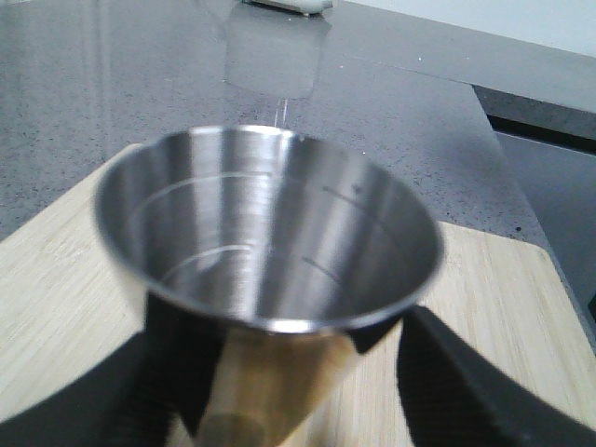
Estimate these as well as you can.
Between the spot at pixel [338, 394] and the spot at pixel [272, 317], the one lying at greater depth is the spot at pixel [338, 394].
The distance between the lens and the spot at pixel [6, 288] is 7.3 inches.
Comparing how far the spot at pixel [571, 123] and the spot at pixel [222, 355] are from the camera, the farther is the spot at pixel [571, 123].
